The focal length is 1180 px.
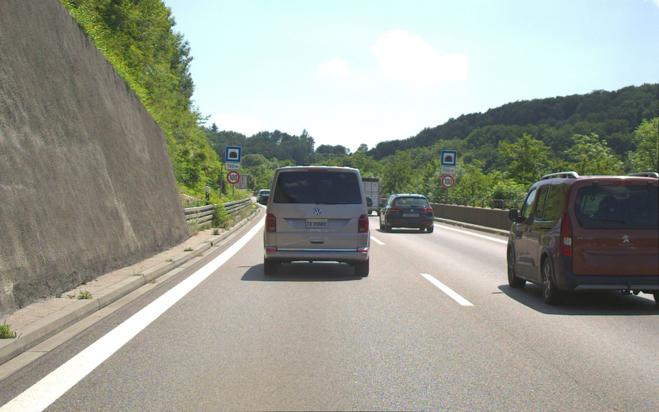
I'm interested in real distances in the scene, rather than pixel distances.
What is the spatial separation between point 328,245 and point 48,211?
5.68 metres

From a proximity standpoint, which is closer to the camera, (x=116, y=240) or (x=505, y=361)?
(x=505, y=361)

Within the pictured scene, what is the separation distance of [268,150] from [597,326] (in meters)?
49.9

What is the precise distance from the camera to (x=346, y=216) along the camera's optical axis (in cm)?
1952

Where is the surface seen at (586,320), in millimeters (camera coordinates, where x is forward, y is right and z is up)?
(14307, 3158, -1429)

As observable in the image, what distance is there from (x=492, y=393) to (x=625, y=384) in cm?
122

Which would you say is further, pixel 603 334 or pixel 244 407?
pixel 603 334

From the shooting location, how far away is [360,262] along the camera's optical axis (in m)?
19.5

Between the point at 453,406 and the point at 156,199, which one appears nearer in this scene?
the point at 453,406

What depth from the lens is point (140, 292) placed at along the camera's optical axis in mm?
17015

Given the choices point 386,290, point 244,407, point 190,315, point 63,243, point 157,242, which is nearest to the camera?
point 244,407

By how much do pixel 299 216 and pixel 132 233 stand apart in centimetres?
349

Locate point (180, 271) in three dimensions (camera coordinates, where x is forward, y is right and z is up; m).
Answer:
(21.00, -2.63, -1.24)

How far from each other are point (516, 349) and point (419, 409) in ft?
11.6

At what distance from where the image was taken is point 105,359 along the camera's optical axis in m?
10.3

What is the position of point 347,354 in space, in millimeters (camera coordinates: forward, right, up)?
(10941, 190, -1412)

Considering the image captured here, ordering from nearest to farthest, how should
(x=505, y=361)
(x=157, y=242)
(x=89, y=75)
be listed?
(x=505, y=361) → (x=89, y=75) → (x=157, y=242)

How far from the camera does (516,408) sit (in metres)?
8.42

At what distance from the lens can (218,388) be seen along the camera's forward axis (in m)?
9.07

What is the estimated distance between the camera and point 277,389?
8.97 meters

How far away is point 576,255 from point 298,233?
19.1ft

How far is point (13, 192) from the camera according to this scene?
1378 cm

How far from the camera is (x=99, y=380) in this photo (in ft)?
30.7
